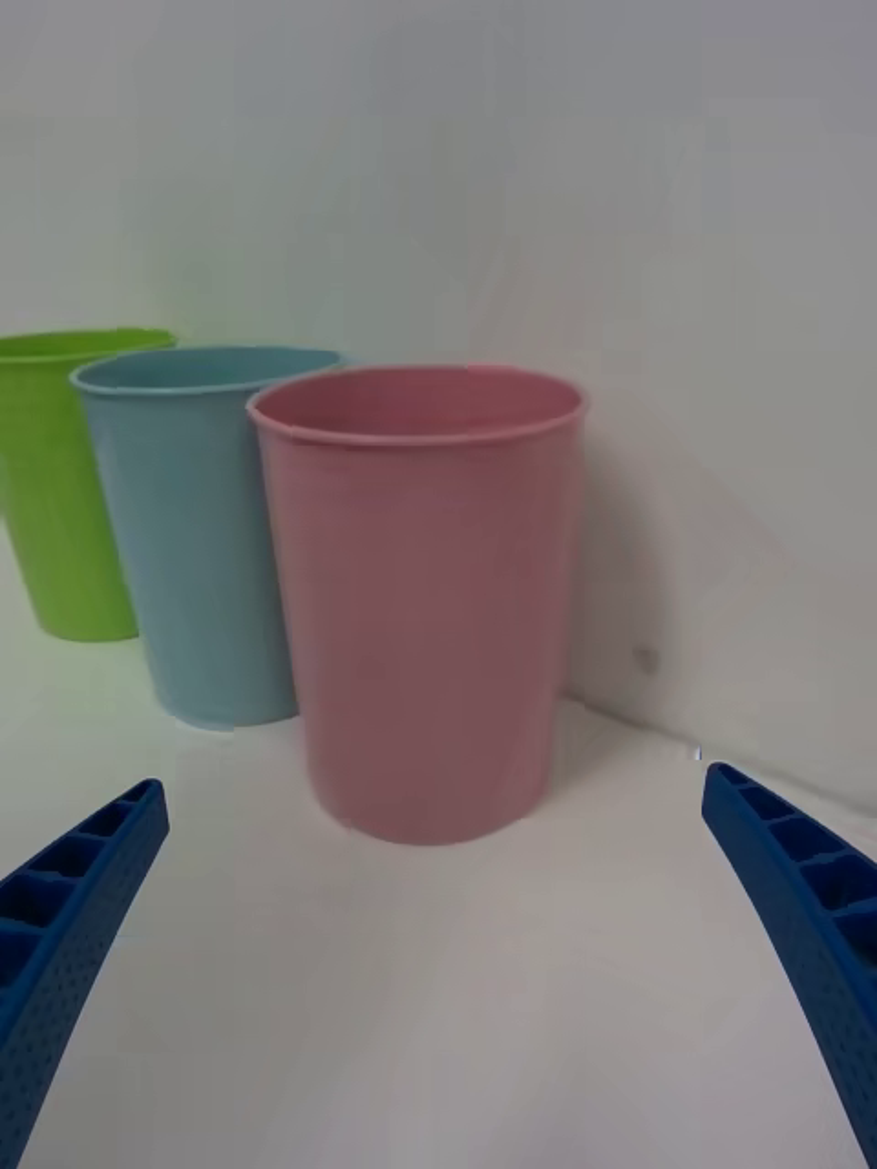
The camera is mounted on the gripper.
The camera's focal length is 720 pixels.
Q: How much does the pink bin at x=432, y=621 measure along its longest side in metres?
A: 0.27 metres
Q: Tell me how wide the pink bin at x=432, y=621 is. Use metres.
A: 0.14 metres
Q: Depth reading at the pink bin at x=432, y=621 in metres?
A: 0.32 metres
